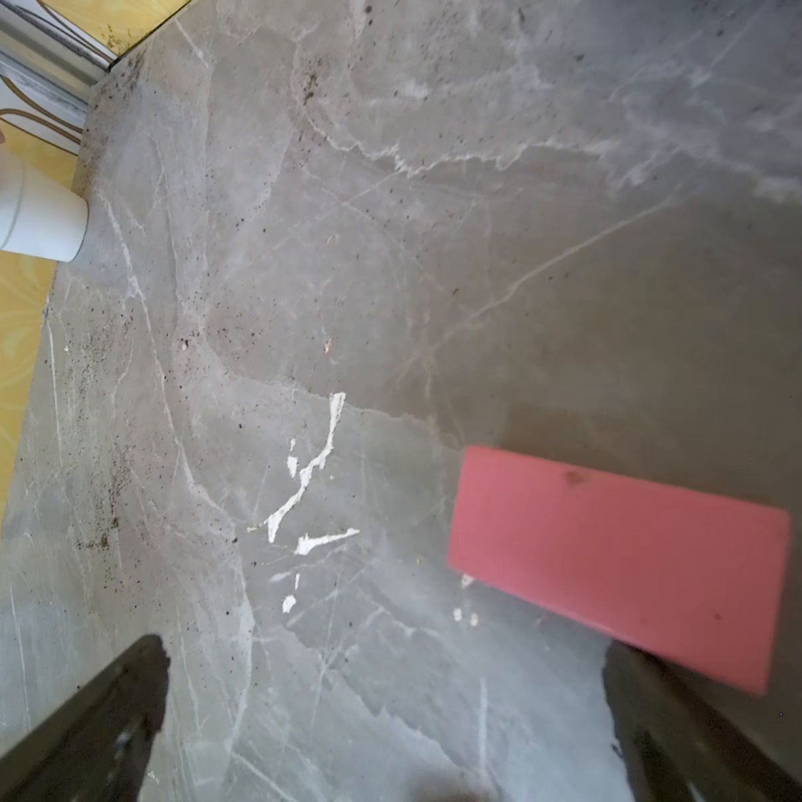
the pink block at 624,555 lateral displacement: 4.5 cm right
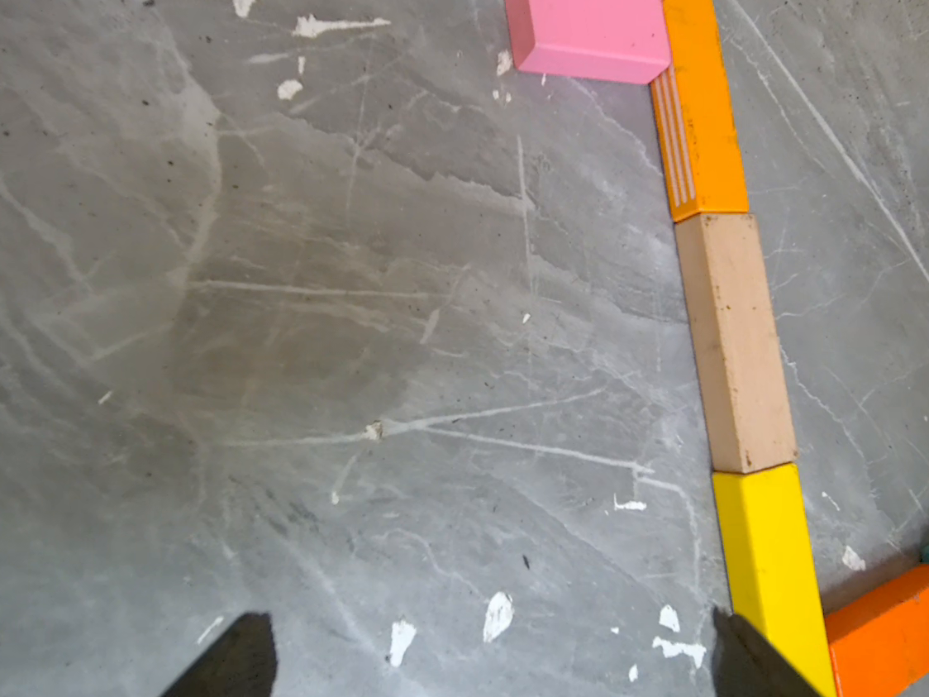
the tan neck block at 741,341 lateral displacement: 9.4 cm right
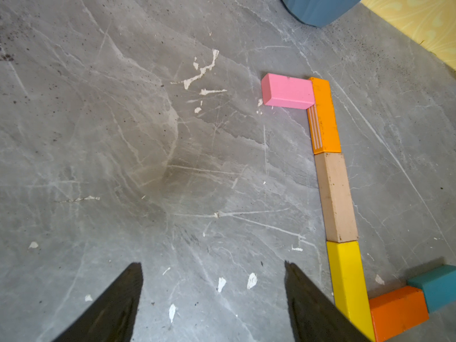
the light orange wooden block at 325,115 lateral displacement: 13.4 cm right
